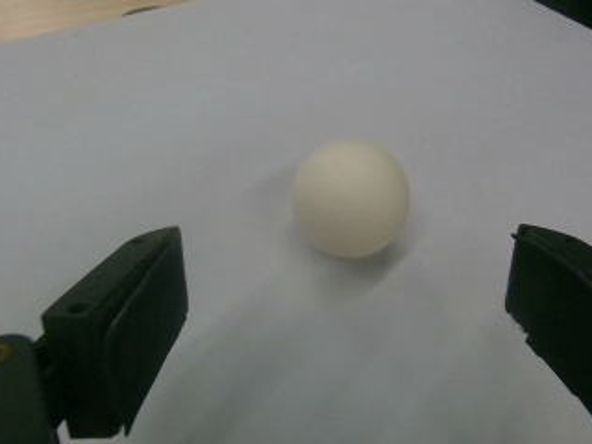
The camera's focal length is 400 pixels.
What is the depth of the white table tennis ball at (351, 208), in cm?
12.9
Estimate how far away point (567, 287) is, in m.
0.065
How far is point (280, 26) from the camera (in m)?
0.240
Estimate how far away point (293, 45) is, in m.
0.230
